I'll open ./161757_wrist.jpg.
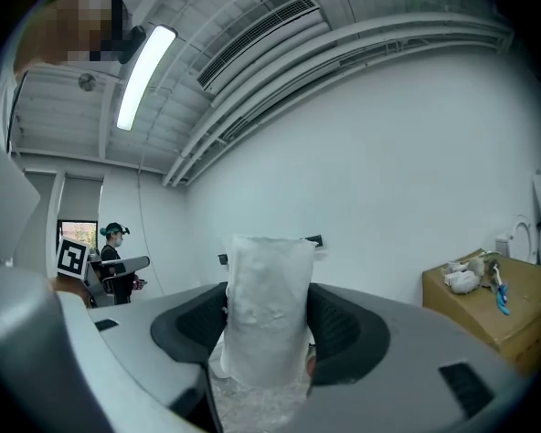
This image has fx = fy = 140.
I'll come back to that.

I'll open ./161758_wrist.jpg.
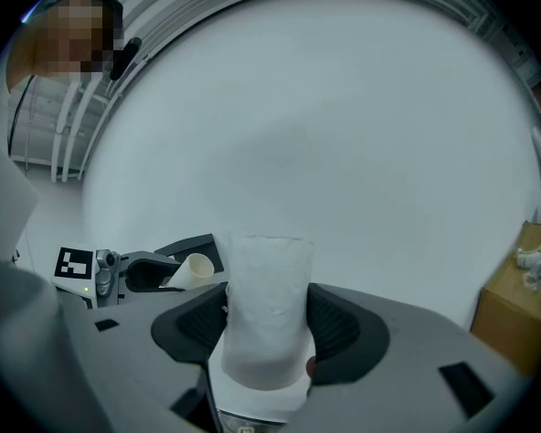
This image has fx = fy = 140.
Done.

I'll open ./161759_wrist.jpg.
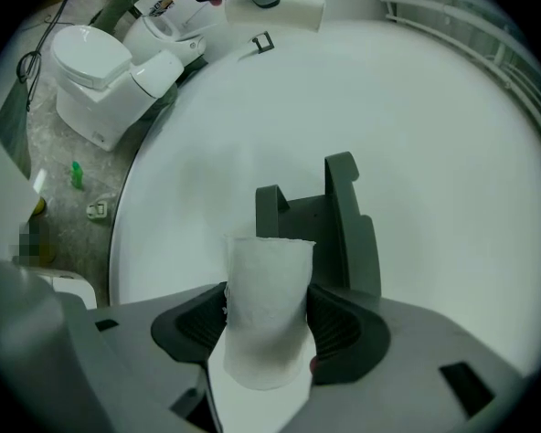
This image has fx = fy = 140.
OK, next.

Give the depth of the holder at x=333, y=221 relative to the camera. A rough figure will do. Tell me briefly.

7 inches.

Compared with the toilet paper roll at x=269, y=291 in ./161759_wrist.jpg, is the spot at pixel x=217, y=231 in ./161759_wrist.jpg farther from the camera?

Yes

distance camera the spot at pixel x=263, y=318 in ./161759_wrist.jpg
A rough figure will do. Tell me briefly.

I'd say 4 inches.

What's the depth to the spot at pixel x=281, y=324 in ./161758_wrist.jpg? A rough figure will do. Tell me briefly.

Depth: 3 inches.

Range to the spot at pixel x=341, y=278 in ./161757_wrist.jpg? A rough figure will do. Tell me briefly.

42 inches or so.

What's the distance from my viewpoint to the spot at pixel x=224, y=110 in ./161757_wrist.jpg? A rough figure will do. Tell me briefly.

48 inches or so.

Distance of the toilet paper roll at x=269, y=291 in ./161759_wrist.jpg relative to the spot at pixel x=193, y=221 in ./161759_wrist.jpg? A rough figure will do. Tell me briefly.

Straight line: 10 inches.

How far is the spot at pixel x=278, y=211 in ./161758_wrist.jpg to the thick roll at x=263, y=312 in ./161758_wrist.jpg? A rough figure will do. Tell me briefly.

roughly 9 inches

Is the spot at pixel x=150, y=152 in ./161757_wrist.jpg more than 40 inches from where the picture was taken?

Yes

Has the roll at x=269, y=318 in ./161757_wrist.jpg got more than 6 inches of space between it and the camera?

No

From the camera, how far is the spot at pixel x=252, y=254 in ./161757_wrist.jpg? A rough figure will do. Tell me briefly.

About 3 inches.

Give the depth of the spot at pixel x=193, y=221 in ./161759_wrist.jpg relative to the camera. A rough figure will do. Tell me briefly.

Maybe 11 inches.

